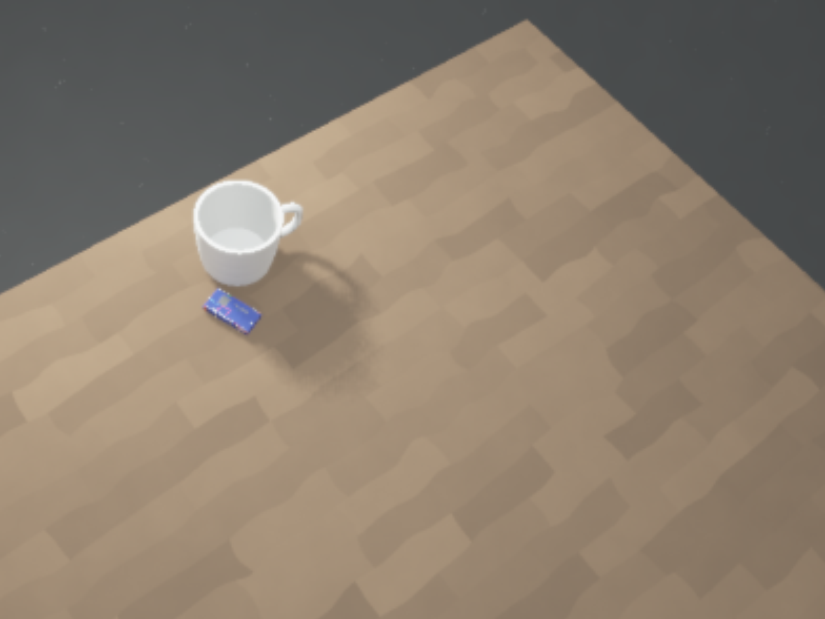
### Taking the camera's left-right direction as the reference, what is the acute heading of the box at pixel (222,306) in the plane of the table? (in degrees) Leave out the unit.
29

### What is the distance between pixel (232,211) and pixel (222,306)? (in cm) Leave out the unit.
12

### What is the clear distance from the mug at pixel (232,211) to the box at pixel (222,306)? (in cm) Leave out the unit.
1

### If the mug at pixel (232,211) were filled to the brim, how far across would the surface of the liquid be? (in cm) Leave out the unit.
9

